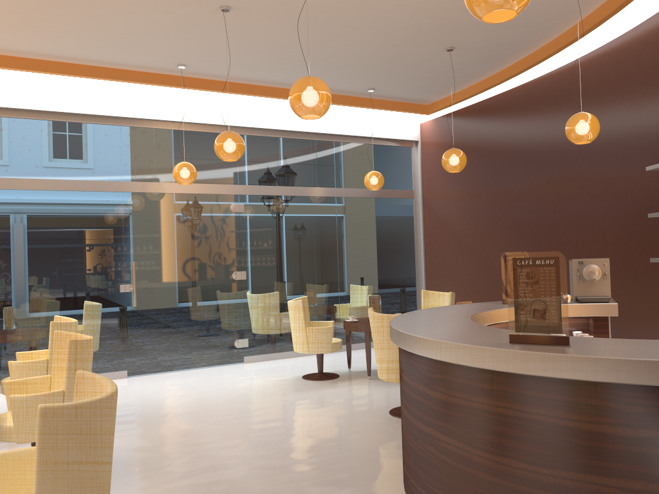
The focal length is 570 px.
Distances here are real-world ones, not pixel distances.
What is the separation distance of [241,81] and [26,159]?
2947mm

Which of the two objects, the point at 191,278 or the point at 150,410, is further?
the point at 191,278

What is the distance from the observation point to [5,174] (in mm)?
7057

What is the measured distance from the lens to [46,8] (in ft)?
17.9

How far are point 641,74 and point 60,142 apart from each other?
684 centimetres

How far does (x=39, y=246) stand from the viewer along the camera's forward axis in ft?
23.7

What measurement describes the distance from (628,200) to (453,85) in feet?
10.9

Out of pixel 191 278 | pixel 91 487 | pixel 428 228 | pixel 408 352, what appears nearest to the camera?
pixel 91 487

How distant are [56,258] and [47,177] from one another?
1.04 m

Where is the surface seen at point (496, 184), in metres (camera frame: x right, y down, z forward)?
(2.44, -0.91, 8.32)

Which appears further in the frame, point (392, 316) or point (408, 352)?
point (392, 316)

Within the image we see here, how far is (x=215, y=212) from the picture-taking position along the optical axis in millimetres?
8292

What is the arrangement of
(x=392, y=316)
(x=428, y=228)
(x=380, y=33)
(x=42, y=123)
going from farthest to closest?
(x=428, y=228) → (x=42, y=123) → (x=380, y=33) → (x=392, y=316)

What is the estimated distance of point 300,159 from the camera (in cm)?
895

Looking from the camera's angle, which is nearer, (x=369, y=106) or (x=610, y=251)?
(x=610, y=251)

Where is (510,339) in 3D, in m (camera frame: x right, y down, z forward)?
(0.83, 0.43, 2.63)

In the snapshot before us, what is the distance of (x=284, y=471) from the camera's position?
408 cm

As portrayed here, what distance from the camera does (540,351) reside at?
7.78 ft

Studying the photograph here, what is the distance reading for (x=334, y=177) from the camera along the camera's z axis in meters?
9.23

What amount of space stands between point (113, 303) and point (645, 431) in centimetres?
678

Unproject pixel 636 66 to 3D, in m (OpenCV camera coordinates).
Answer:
(3.17, -1.87, 5.90)

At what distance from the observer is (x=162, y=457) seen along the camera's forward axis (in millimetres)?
4463

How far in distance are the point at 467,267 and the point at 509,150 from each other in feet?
6.36
